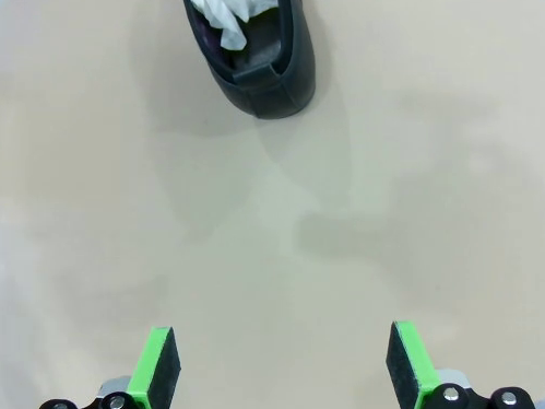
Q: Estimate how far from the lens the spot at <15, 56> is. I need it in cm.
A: 36.8 cm
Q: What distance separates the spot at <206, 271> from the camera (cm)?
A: 35.0 cm
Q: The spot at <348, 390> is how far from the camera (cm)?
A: 33.9 cm
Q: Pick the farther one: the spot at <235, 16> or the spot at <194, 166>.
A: the spot at <194, 166>
